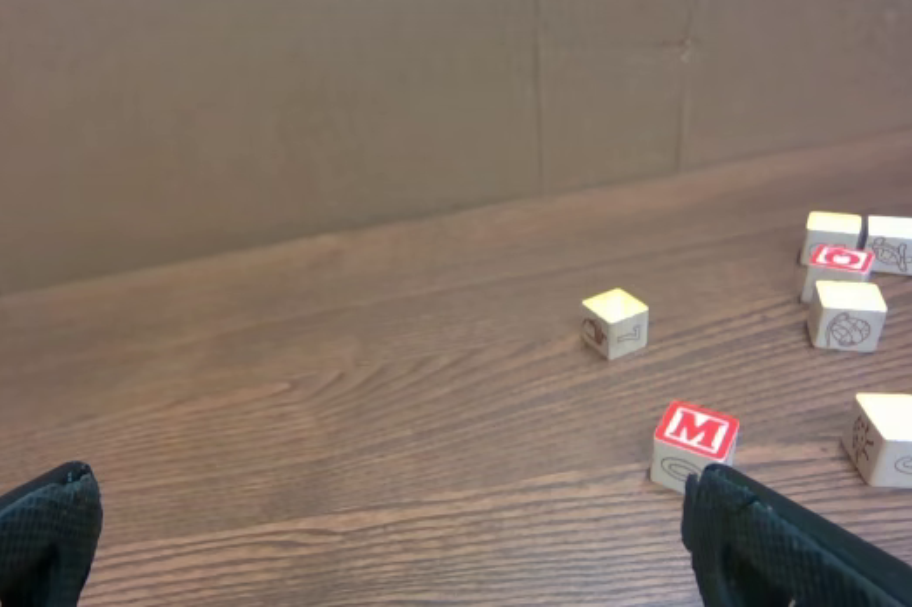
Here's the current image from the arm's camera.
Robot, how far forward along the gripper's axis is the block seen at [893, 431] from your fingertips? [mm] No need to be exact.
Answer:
Approximately 124 mm.
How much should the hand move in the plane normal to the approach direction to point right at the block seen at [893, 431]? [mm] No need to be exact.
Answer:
The alignment correction needed for the block seen at [893, 431] in the end effector's frame is 223 mm to the right and 89 mm down.
